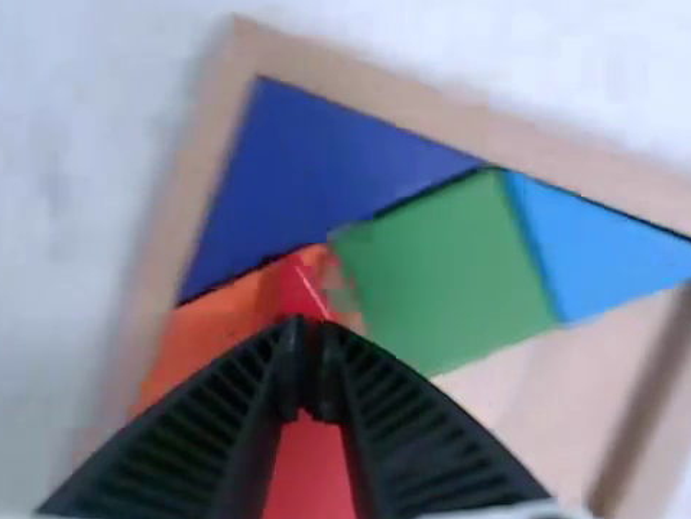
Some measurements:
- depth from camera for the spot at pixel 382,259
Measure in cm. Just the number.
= 12.4
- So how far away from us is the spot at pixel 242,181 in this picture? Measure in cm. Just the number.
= 12.3
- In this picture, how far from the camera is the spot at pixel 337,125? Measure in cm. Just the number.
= 12.1
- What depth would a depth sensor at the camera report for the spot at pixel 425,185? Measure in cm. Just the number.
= 12.2
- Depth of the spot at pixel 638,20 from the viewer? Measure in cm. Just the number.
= 12.4
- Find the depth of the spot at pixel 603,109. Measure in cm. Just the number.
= 12.7
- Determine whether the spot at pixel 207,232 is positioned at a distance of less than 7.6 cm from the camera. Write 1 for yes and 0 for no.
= 0
